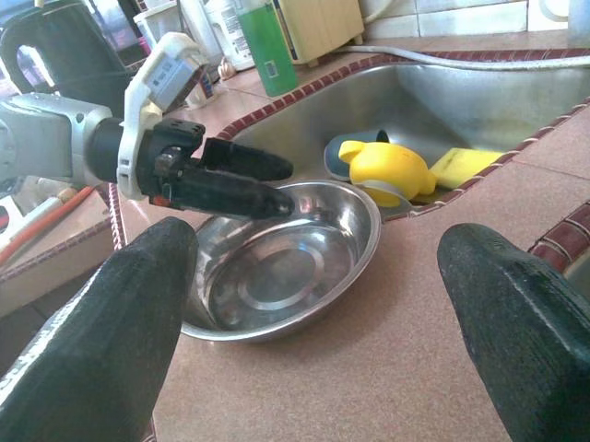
<question>Where along the depth axis is point 239,247, counting from the camera?</question>
<answer>Depth: 28.2 centimeters.</answer>
<question>How far into the scene is point 248,150, counting from the camera?</question>
<answer>About 29.3 centimeters.</answer>
<question>What distance is there between point 221,401 and point 313,127?</question>
<answer>Approximately 51.1 centimeters.</answer>
<question>Point 239,247 and point 447,87: distance?</question>
<answer>Straight line: 39.7 centimeters.</answer>
<question>I'd like to know which is nearer the camera: point 221,401 or point 447,87.</question>
<answer>Pretty sure it's point 221,401.</answer>
<question>Point 477,413 or point 40,138, which one's closer?</question>
<answer>Point 477,413, I think.</answer>
